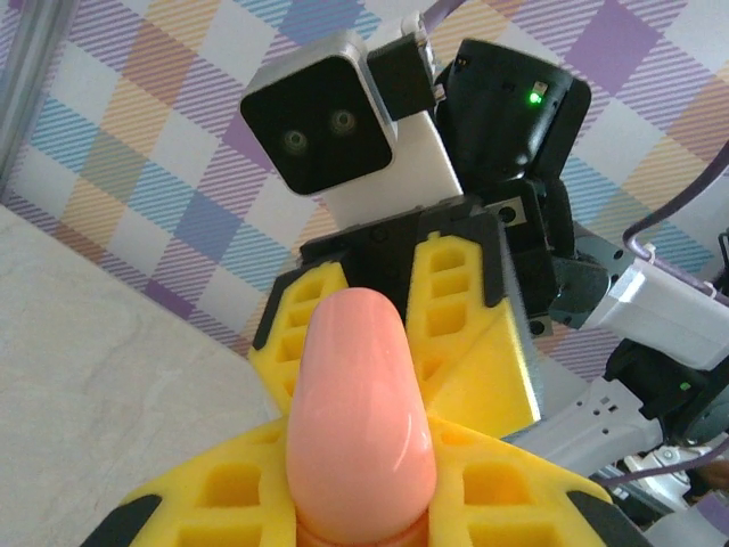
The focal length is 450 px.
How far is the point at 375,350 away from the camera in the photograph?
6.9cm

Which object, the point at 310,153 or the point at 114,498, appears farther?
the point at 114,498

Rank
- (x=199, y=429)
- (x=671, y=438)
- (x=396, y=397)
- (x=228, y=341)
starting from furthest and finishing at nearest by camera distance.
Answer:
1. (x=228, y=341)
2. (x=199, y=429)
3. (x=671, y=438)
4. (x=396, y=397)

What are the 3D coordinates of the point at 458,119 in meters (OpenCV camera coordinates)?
(0.048, -0.074, 0.211)

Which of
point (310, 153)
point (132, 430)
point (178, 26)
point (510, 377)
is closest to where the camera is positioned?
point (510, 377)

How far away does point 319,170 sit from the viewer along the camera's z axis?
0.158 m

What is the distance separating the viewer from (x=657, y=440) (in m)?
0.391

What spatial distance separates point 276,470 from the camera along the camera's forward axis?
0.067 meters

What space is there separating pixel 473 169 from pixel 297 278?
10.8 centimetres

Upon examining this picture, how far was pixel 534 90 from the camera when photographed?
197 millimetres

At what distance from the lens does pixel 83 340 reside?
0.537 metres

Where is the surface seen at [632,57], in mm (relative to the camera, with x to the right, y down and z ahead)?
(366, -290, 590)

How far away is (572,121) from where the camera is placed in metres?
0.221

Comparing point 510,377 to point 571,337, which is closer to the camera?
point 510,377

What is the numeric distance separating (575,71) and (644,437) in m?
0.472

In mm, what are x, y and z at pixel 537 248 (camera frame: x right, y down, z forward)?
(66, -10, 163)

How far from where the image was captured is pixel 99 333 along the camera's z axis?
56.2cm

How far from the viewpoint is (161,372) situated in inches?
22.36

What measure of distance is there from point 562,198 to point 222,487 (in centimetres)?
22.2

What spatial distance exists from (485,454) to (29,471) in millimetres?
458

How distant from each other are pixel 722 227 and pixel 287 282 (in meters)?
0.769
